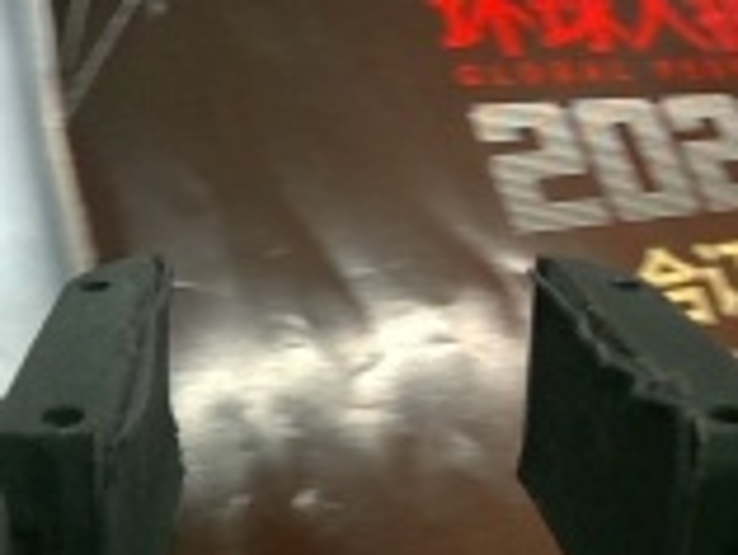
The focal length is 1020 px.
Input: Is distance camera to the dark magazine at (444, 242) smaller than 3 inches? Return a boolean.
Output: False
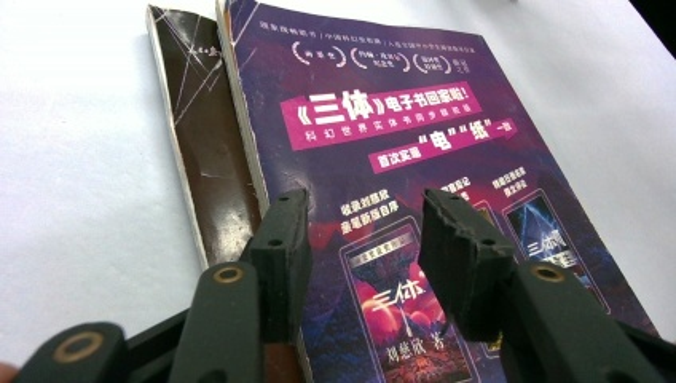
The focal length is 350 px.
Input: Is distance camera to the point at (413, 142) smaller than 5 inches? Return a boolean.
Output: False
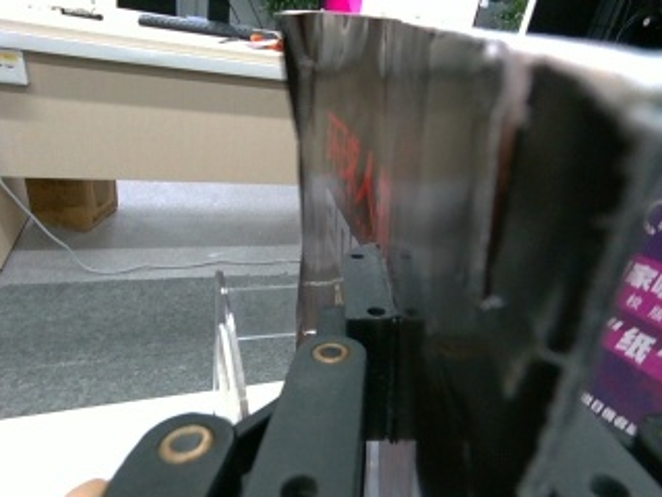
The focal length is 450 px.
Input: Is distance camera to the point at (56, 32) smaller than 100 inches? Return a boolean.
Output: True
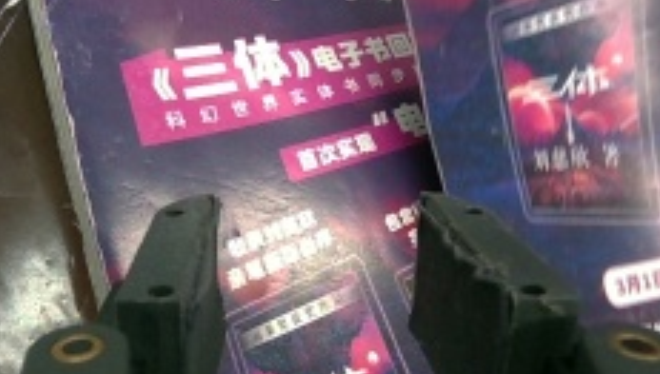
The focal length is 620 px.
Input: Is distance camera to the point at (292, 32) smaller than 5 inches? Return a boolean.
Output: False
